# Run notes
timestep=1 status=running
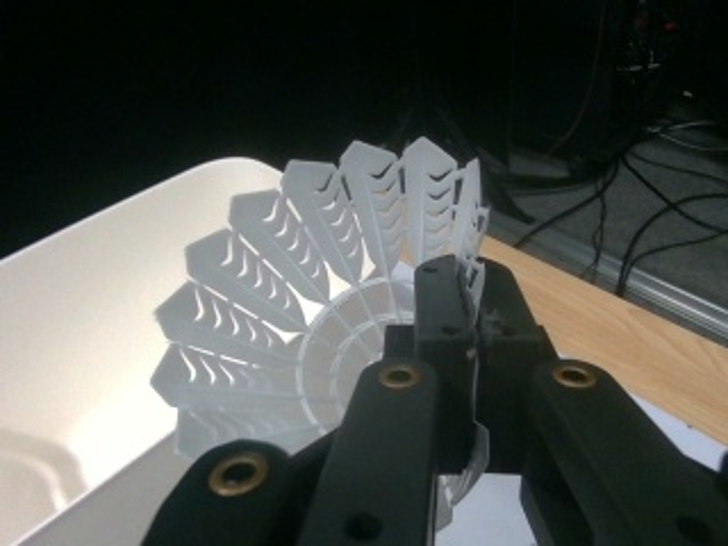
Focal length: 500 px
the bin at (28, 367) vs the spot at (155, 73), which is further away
spot at (155, 73)
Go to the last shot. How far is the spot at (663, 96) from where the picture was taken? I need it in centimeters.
165.1
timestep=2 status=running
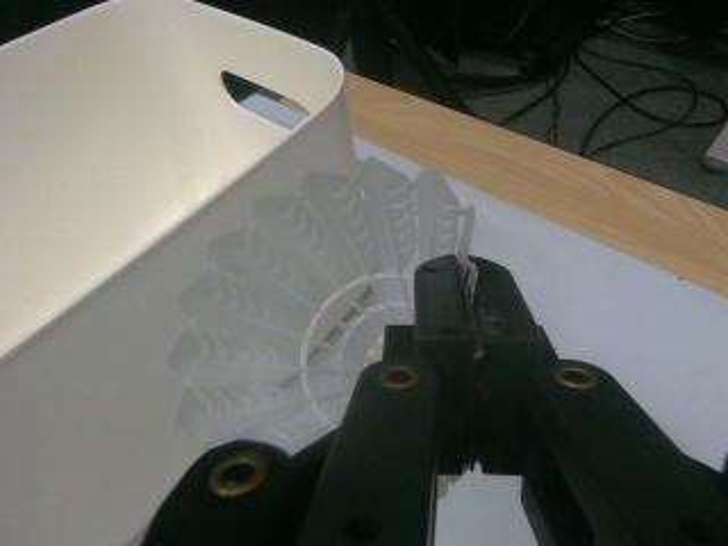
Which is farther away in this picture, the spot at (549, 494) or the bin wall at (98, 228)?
bin wall at (98, 228)
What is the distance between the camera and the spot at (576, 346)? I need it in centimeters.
27.6
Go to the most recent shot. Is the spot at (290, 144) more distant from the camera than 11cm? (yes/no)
Yes.
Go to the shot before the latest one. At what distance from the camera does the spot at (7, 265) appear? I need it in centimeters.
30.7
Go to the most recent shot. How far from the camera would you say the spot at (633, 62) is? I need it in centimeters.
149.5
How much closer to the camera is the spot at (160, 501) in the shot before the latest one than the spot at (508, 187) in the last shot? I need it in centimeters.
17.5
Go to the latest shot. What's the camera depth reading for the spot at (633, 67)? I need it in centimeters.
148.4
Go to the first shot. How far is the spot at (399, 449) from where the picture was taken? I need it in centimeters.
5.9
